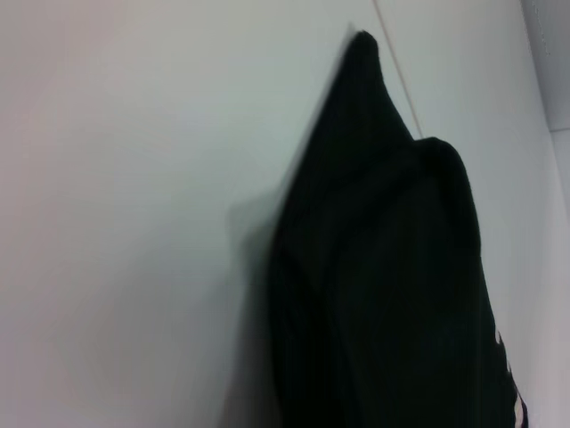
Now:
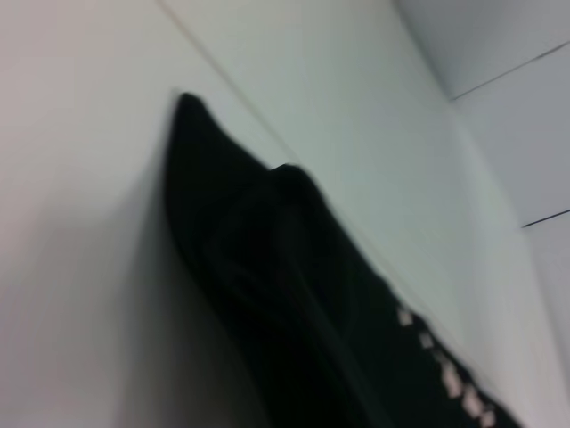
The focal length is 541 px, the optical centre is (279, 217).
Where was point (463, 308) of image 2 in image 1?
[518, 335]
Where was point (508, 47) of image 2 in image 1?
out of view
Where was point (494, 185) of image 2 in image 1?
[568, 229]
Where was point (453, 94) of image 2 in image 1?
[557, 120]
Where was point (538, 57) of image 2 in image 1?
out of view
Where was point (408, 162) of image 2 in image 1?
[505, 164]
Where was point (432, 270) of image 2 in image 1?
[501, 283]
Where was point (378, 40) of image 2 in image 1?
[506, 30]
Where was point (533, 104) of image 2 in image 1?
out of view
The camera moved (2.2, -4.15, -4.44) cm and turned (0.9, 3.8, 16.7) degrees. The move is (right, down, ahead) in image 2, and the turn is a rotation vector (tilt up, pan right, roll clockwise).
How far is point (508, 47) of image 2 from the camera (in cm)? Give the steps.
Match in image 1: out of view, so can't triangulate
Depth by eye ~ 90.4 cm
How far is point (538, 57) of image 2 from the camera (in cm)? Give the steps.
Match in image 1: out of view, so can't triangulate
Depth by eye ~ 91.2 cm
